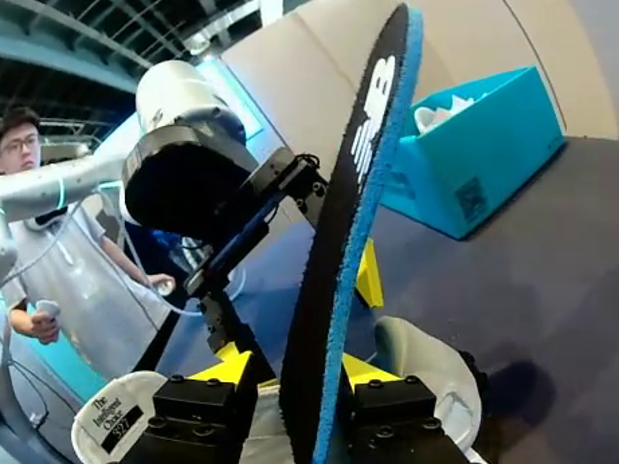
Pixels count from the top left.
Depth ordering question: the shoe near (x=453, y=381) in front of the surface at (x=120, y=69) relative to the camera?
yes
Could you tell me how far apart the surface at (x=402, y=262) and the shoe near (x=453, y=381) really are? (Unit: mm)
The direct distance between the surface at (x=402, y=262) and the shoe near (x=453, y=381) works out to 278 millimetres.
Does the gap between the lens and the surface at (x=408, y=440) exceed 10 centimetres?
no
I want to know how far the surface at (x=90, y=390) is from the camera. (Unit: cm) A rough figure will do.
From the lens, the surface at (x=90, y=390) is about 150 centimetres away.
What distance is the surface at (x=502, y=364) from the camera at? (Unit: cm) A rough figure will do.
In camera coordinates, the surface at (x=502, y=364) has a depth of 16 centimetres.
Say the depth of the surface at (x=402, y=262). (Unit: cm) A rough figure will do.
Along the camera's viewing axis, the surface at (x=402, y=262) is 37 centimetres out.
